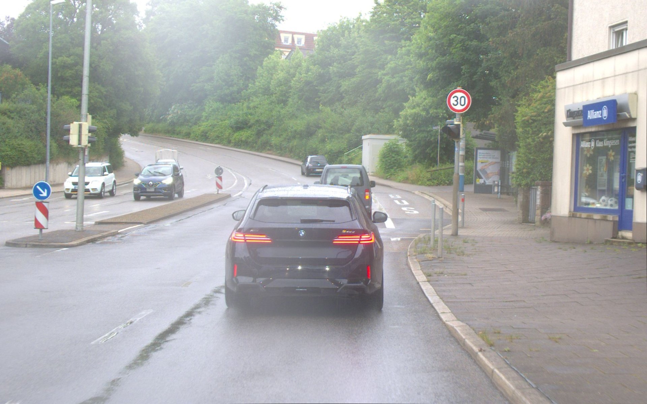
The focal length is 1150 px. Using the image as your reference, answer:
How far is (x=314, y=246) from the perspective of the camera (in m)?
12.6

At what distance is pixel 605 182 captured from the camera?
25.4m

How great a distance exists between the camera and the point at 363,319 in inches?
497

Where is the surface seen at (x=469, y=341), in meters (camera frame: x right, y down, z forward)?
(1.40, 1.35, 10.95)

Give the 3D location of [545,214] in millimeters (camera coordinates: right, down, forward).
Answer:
(6610, 476, 34139)

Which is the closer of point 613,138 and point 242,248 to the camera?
point 242,248

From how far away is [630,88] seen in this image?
22.3m

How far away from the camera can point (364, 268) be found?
1253 cm

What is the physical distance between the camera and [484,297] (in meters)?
14.8

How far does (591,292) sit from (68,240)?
1409 cm

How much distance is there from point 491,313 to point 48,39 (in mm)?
68301

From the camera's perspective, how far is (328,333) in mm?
12494

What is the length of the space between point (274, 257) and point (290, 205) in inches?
23.0

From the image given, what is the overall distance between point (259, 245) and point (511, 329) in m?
3.02

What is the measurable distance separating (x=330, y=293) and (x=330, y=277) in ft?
0.64

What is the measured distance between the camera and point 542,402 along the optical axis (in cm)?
750

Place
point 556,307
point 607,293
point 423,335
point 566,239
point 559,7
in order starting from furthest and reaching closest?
1. point 559,7
2. point 566,239
3. point 607,293
4. point 556,307
5. point 423,335

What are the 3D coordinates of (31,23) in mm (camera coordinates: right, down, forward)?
(-19481, -11665, 77681)

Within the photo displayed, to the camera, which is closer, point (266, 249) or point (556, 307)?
point (266, 249)

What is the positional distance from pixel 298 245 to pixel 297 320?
2.64 ft

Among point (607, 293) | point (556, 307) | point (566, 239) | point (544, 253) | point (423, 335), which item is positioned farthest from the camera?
point (566, 239)

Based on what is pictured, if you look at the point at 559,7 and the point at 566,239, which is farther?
the point at 559,7

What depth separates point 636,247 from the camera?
19.9 metres
